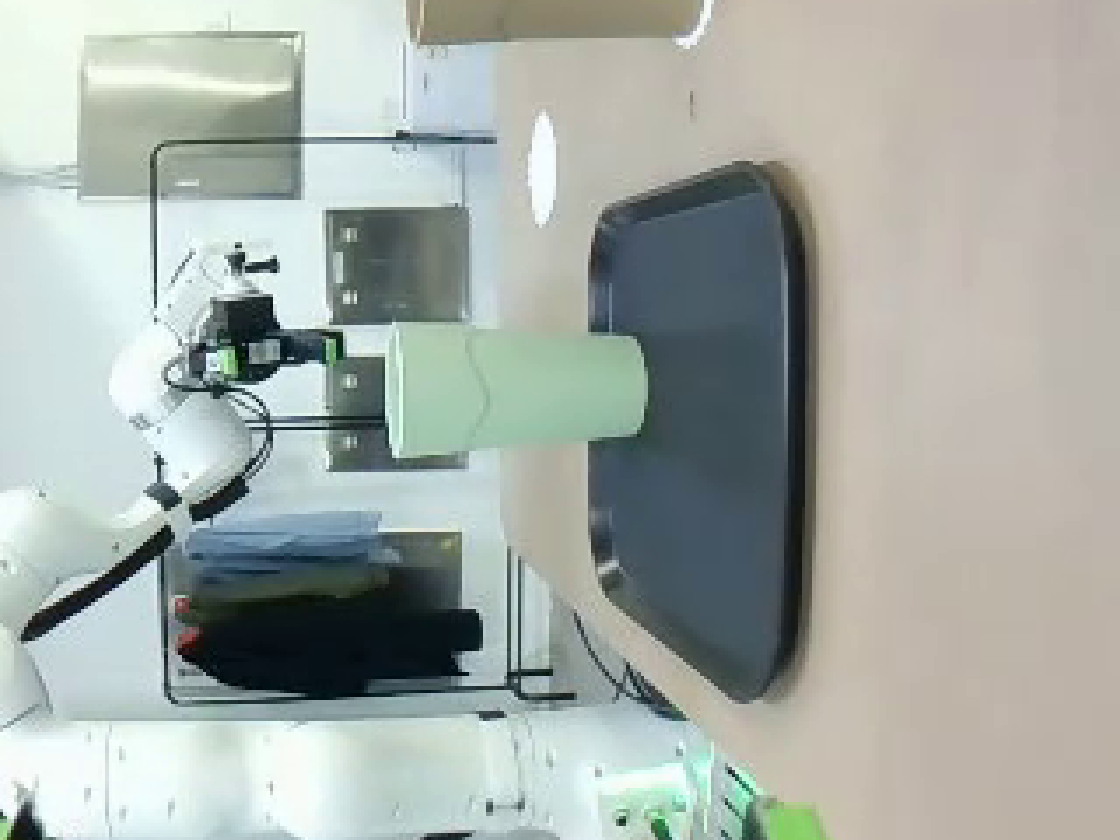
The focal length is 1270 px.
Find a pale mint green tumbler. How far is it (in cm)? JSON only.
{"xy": [470, 390], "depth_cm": 76.3}
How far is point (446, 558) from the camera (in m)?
4.38
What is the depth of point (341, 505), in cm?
434.7
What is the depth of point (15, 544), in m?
1.16
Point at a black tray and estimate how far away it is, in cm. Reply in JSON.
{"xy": [694, 260], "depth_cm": 67.2}
